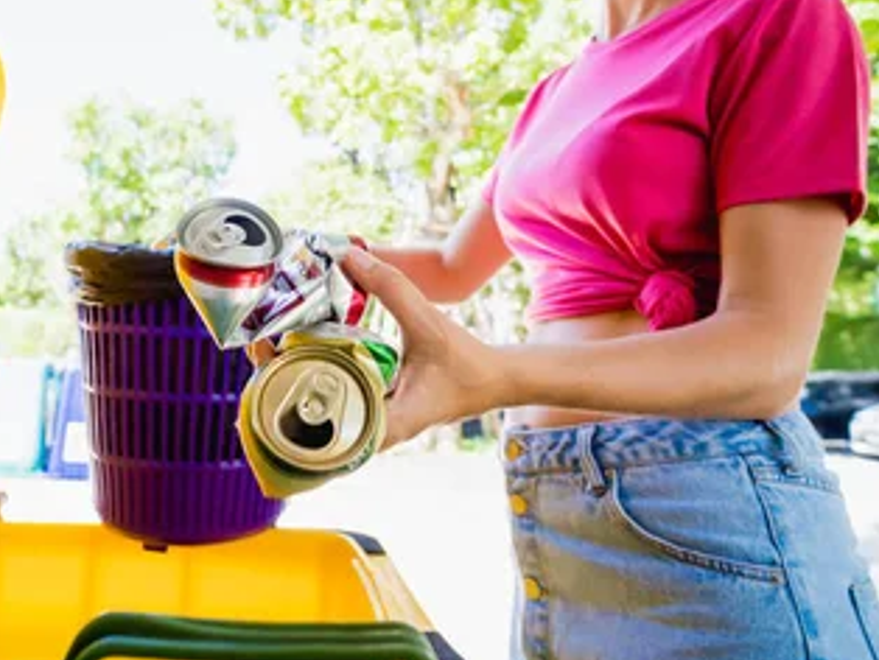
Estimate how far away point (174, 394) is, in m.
0.837
